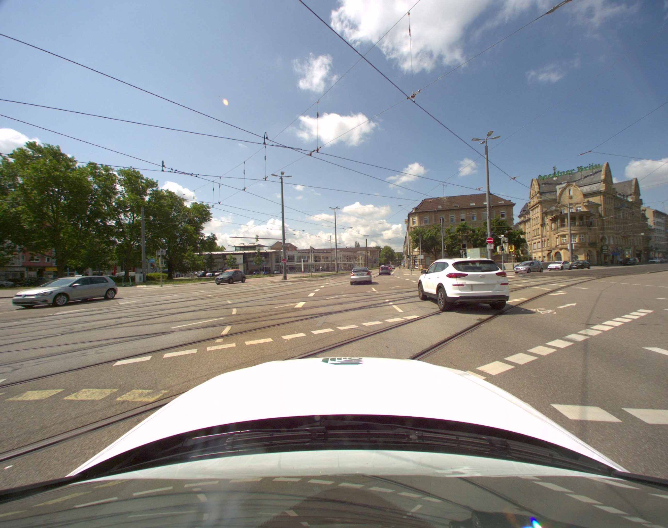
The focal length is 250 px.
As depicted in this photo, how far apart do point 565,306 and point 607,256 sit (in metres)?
83.4

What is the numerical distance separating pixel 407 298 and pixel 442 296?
288 cm

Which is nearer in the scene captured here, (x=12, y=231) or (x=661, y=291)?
(x=661, y=291)

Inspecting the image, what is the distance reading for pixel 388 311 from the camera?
7650 millimetres

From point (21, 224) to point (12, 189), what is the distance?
566 centimetres

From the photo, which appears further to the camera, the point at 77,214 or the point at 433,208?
the point at 433,208

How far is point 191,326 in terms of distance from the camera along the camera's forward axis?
261 inches

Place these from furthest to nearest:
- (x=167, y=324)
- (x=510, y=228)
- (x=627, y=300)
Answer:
(x=510, y=228) > (x=627, y=300) > (x=167, y=324)

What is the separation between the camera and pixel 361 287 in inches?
648

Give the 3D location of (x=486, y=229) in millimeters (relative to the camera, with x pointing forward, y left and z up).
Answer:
(55160, -32600, 7298)

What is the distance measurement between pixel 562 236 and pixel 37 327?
8107 cm

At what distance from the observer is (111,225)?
131 feet

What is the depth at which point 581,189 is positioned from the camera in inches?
2398

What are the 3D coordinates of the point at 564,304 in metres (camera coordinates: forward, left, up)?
(8.21, -7.40, -1.35)

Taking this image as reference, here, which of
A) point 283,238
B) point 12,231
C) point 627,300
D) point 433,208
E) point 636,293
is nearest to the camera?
point 627,300

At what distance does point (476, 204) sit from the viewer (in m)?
63.7

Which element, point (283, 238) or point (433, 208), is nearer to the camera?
point (283, 238)

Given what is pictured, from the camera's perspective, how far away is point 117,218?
1677 inches

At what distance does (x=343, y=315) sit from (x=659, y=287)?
1649 centimetres

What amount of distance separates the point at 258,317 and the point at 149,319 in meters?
3.65

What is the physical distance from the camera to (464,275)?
682 centimetres

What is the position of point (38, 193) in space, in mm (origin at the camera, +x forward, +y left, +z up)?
(31748, 38189, 8602)

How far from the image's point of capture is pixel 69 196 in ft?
110
